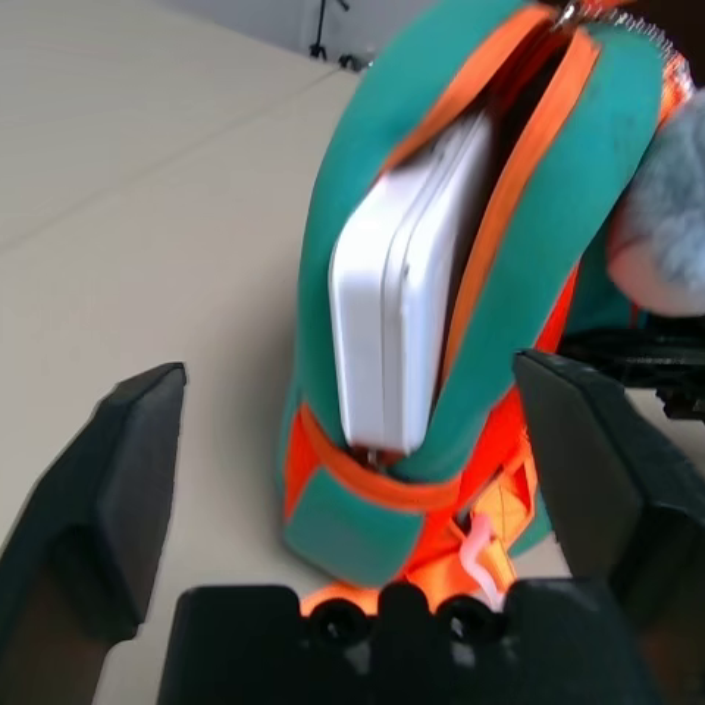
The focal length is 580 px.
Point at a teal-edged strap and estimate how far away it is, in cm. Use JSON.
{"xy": [577, 182], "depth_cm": 17.8}
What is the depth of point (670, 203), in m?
0.19
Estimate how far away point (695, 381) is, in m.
0.28
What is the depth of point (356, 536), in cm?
25.3
